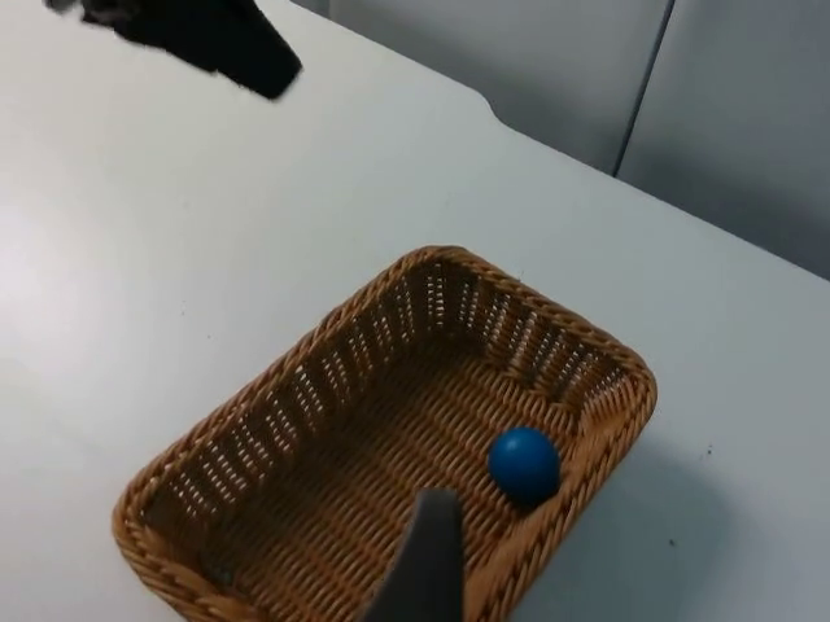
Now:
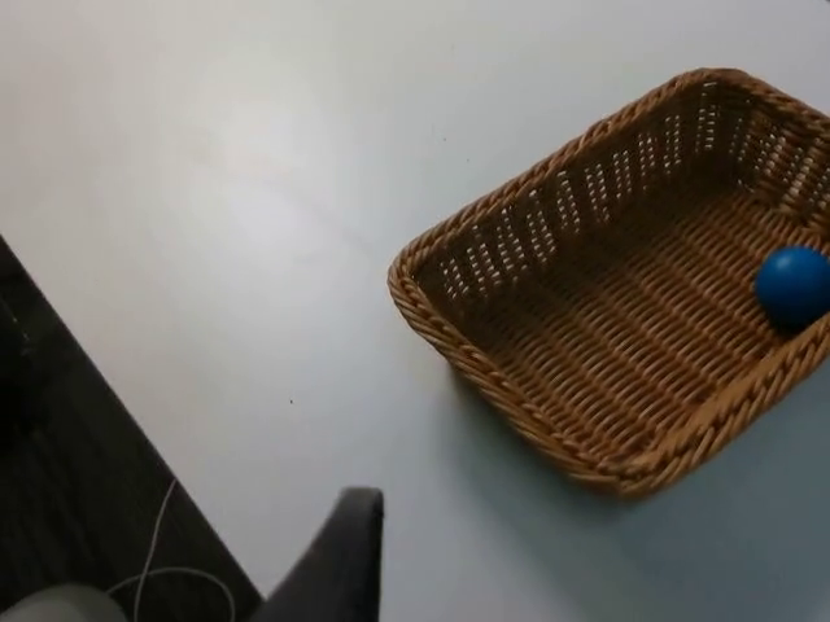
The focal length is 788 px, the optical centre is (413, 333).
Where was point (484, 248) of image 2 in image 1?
[223, 459]
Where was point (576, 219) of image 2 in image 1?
[319, 407]
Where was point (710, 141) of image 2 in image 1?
[440, 310]
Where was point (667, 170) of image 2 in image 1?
[405, 339]
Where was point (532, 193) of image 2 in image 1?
[269, 396]
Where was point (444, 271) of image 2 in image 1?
[179, 494]
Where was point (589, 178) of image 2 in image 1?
[327, 367]
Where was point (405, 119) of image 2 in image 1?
[140, 293]
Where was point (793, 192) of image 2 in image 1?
[517, 357]
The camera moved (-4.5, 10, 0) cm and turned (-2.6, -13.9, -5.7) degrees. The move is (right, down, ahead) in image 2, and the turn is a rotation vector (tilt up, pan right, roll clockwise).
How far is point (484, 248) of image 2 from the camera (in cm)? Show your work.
Match in image 1: (223, 459)
Lens distortion: small
With the camera's turn undone = (223, 459) rotated by (2.6, 13.9, 5.7) degrees = (409, 410)
Parallax in y = 410 - 248 = 162 px
Pixels from centre = 410 - 333 = 77 px
Depth = (focal length × move down - pixels from centre × move ahead) / parallax = (788 × 10 - 77 × 0) / 162 = (7880 - 0) / 162 = 7880 / 162 = 48.6 cm
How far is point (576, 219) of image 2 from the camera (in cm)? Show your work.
Match in image 1: (319, 407)
Lens distortion: small
With the camera's turn undone = (319, 407) rotated by (2.6, 13.9, 5.7) degrees = (506, 371)
Parallax in y = 371 - 219 = 152 px
Pixels from centre = 371 - 333 = 38 px
Depth = (focal length × move down - pixels from centre × move ahead) / parallax = (788 × 10 - 38 × 0) / 152 = (7880 - 0) / 152 = 7880 / 152 = 51.8 cm
